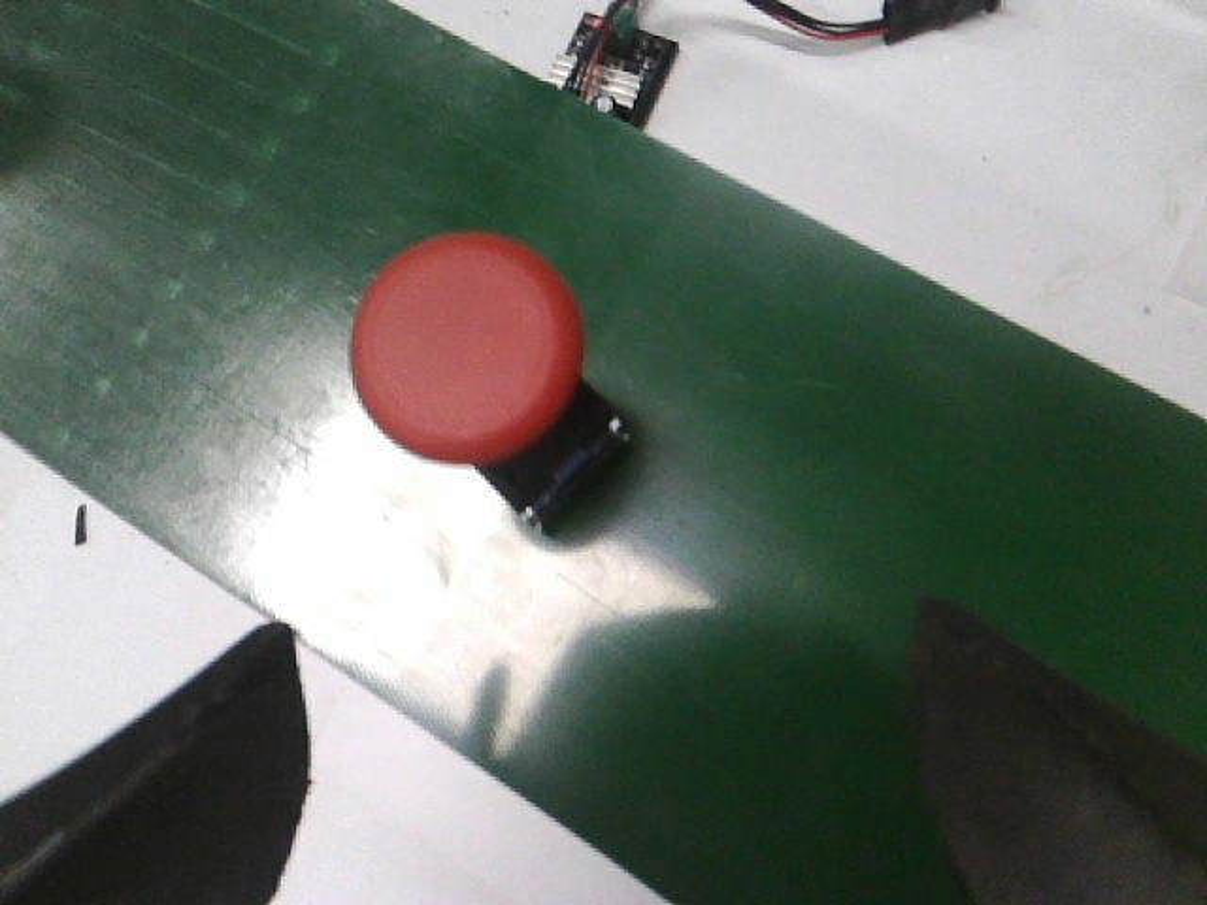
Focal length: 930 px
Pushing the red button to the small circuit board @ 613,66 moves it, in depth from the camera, farther
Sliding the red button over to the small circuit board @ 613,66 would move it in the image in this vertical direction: up.
